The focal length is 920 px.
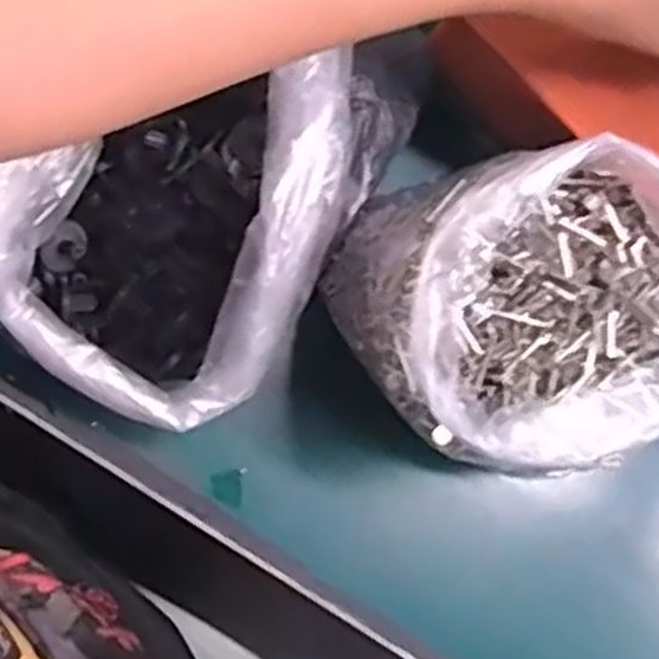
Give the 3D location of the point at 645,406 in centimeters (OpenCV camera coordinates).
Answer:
(9.5, 2.2, 31.0)

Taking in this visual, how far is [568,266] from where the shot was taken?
318mm

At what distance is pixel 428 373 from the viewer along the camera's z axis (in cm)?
28.6

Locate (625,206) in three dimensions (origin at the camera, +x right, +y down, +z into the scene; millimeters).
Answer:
(98, -44, 330)

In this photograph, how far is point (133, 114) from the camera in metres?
0.265

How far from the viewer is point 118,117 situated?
263 mm

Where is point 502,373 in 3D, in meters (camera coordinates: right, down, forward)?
(0.053, 0.012, 0.307)

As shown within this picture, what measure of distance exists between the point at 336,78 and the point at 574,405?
0.445ft

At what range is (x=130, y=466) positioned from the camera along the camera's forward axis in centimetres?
36.4

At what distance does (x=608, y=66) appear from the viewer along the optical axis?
13.69 inches

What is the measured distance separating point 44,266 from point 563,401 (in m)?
0.188

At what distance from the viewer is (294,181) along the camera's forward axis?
1.053ft

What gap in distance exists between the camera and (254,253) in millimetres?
326

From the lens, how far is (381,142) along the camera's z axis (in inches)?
14.13

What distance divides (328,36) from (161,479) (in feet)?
0.619

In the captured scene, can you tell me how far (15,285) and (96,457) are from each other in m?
0.085

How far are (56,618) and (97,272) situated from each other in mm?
163
